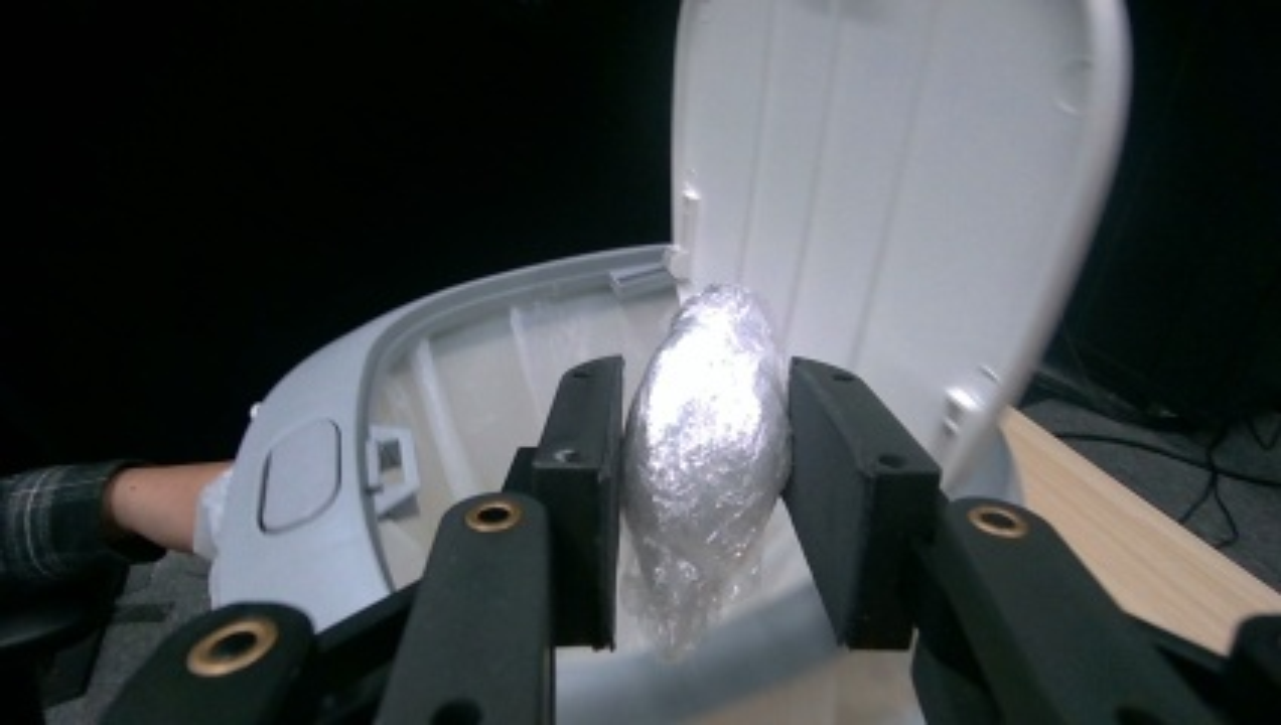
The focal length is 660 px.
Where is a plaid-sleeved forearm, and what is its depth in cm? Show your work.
Location: (49, 496)
Edge pixels: (61, 467), (82, 568)
Apparent size = sqrt((82 - 61)^2 + (568 - 467)^2) = 103 px
Actual size ≈ 6.1 cm
Distance = focal length * actual size / apparent size = 660 * 6.1 / 103 = 39.1 cm
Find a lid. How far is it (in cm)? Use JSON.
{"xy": [895, 128], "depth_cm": 15.2}
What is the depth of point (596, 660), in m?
0.125
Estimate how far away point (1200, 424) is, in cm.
140.4
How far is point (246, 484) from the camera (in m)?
0.176
